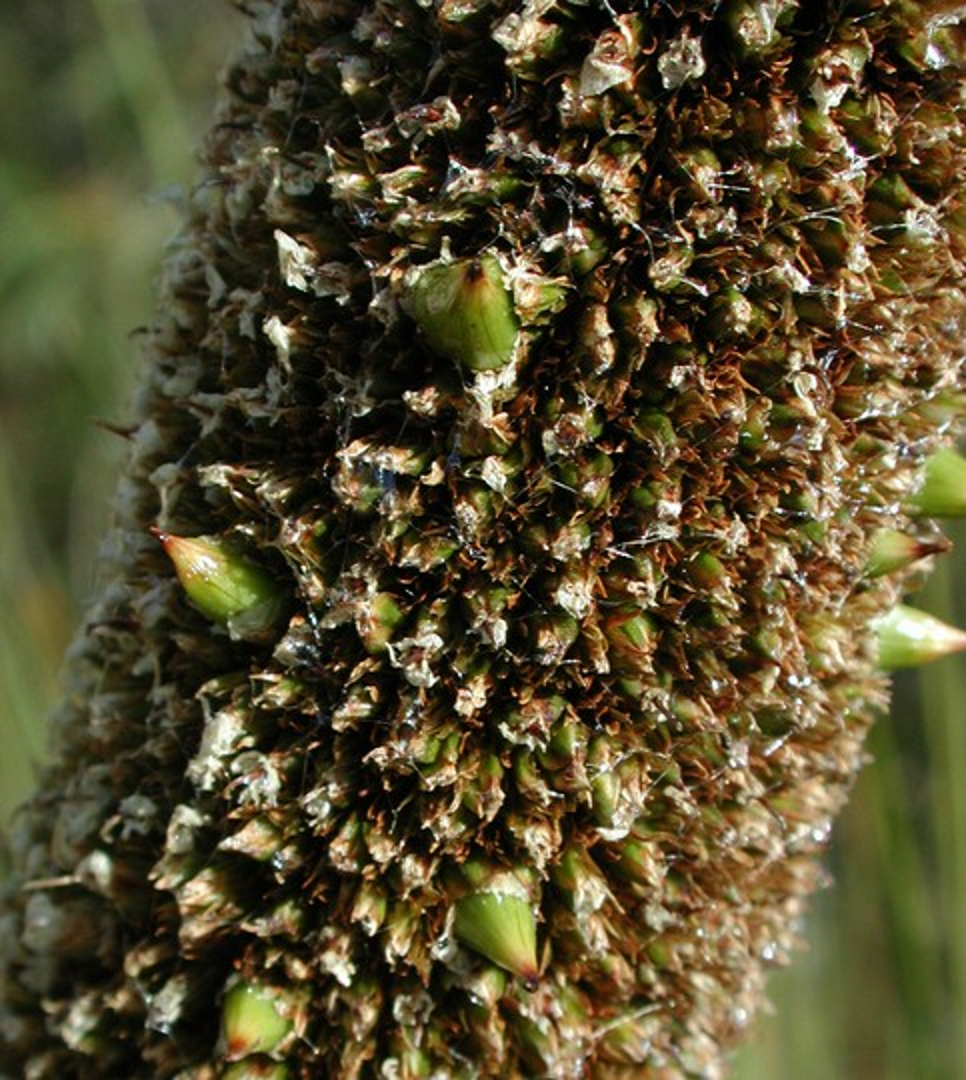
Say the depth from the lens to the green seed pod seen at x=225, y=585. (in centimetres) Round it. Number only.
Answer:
16
